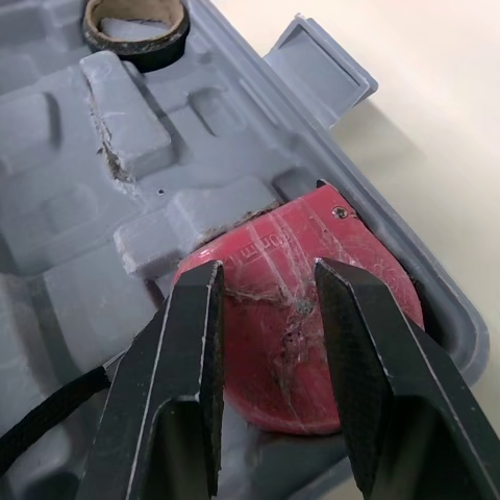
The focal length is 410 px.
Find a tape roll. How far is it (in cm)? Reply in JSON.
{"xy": [156, 52], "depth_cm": 15.5}
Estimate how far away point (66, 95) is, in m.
0.150
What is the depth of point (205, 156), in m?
0.136
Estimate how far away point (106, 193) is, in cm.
13.1
